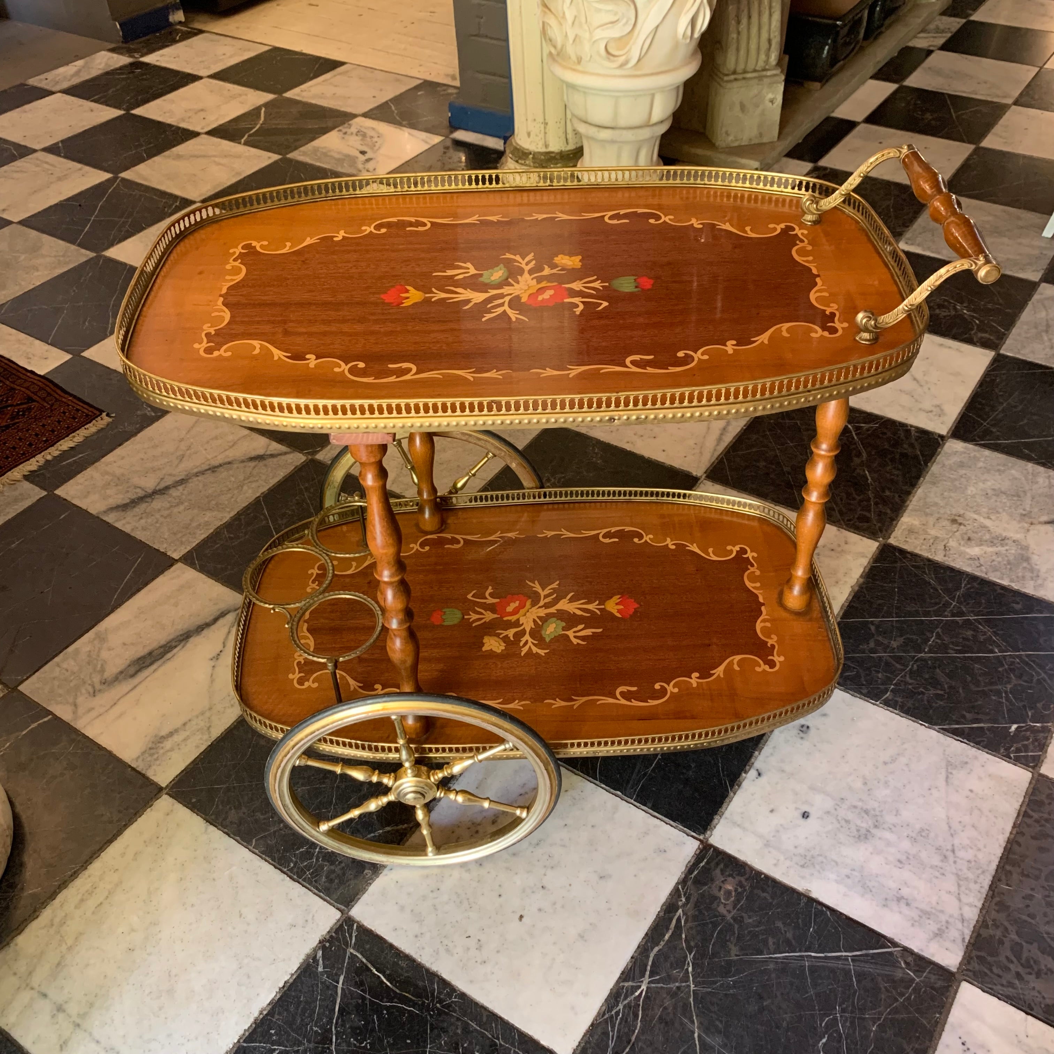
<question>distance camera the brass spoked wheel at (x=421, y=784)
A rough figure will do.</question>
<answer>The z-distance from the camera to the brass spoked wheel at (x=421, y=784) is 56 in.</answer>
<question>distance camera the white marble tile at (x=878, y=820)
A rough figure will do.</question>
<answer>The z-distance from the camera to the white marble tile at (x=878, y=820) is 60 in.</answer>
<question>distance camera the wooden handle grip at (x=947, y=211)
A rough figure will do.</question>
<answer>The z-distance from the camera to the wooden handle grip at (x=947, y=211) is 52 in.</answer>
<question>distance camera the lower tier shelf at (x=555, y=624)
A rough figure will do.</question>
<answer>The z-distance from the camera to the lower tier shelf at (x=555, y=624) is 62 in.</answer>
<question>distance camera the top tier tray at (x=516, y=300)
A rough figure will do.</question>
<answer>The z-distance from the camera to the top tier tray at (x=516, y=300) is 53 in.</answer>
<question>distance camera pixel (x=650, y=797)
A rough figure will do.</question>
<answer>The z-distance from the camera to pixel (x=650, y=797) is 61 in.</answer>
